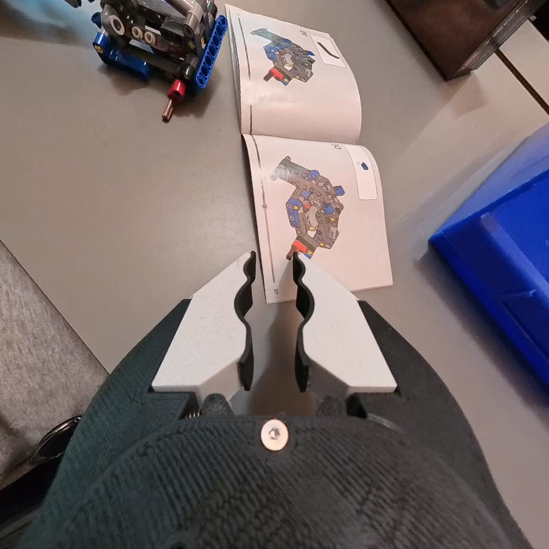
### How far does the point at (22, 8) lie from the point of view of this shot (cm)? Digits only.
15.4

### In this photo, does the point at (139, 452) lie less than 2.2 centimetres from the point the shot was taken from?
No

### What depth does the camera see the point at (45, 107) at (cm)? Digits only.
14.3

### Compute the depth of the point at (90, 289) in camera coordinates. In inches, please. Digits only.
5.0

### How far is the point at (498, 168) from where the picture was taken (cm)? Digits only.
26.1

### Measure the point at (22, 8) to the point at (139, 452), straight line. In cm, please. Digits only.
27.8

